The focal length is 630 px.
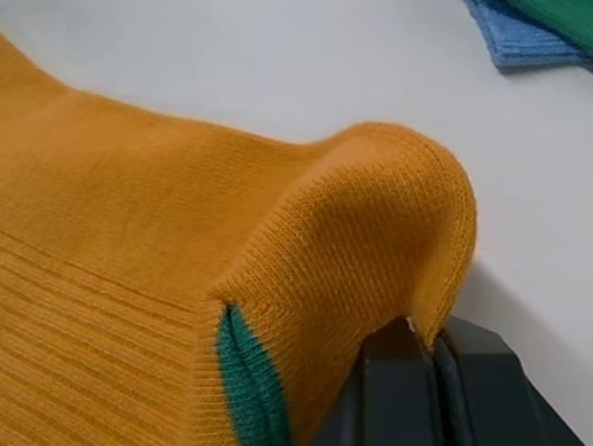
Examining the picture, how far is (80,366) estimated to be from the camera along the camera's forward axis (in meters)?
0.11

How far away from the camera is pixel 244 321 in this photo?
84mm

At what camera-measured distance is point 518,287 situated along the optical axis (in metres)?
0.12

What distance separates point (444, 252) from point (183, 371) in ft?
0.16

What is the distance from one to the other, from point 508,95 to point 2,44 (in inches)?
5.01

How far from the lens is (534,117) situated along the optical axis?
0.454ft

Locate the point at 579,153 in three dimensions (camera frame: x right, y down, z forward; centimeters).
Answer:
(6.2, -1.5, 13.1)

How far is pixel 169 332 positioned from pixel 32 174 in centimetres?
5.2

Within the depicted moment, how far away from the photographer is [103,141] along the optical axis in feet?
0.47

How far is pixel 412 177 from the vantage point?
3.56 inches

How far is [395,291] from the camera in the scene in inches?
3.78

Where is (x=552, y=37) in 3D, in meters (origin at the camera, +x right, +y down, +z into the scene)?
(0.061, -0.044, 0.146)

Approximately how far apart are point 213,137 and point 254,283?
0.06 m

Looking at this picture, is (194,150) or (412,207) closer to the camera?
(412,207)

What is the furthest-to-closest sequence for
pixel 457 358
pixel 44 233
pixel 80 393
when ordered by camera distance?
pixel 44 233
pixel 80 393
pixel 457 358

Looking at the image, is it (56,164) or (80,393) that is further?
(56,164)

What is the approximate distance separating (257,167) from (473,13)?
7.5 centimetres

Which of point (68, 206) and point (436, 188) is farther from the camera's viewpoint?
point (68, 206)

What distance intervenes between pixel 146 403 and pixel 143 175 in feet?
0.16

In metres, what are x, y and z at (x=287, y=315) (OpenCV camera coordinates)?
(-0.001, 0.013, 0.085)

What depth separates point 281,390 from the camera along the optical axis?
0.08 m

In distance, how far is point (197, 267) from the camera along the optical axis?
0.397 ft

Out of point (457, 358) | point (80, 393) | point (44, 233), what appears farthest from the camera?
point (44, 233)
